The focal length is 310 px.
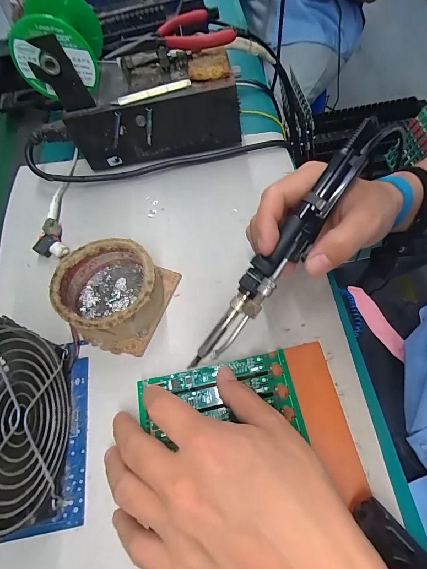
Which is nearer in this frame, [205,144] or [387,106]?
[205,144]

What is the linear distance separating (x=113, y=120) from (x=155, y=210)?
9.7 centimetres

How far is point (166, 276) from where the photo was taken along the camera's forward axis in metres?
0.310

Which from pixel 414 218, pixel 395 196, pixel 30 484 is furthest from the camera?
pixel 414 218

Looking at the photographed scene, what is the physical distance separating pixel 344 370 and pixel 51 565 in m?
0.254

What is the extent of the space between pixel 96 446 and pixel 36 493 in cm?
4.9

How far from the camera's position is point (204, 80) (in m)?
0.316

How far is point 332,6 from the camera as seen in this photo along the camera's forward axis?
0.762 meters

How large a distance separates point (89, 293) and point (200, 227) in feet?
0.420

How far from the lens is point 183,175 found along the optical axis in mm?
364

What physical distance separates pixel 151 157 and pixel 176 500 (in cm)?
33.1

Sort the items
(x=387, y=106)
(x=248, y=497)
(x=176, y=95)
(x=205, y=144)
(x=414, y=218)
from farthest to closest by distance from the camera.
(x=387, y=106) > (x=205, y=144) > (x=176, y=95) > (x=414, y=218) > (x=248, y=497)

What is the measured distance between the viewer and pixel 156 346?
0.284 meters

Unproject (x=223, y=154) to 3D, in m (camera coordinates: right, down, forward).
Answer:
(0.013, -0.152, 0.364)

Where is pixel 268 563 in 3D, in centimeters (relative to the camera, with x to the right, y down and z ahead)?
(2.6, 12.9, 14.3)

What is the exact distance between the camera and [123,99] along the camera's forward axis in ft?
1.034

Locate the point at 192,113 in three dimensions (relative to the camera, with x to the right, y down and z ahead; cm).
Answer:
(-2.2, -18.1, 33.3)

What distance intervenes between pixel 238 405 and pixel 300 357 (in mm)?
80

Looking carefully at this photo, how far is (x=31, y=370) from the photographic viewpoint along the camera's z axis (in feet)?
0.740

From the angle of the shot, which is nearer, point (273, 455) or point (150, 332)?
point (273, 455)

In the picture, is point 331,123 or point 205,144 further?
point 331,123

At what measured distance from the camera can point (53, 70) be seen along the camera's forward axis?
291mm

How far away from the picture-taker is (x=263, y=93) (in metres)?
0.419
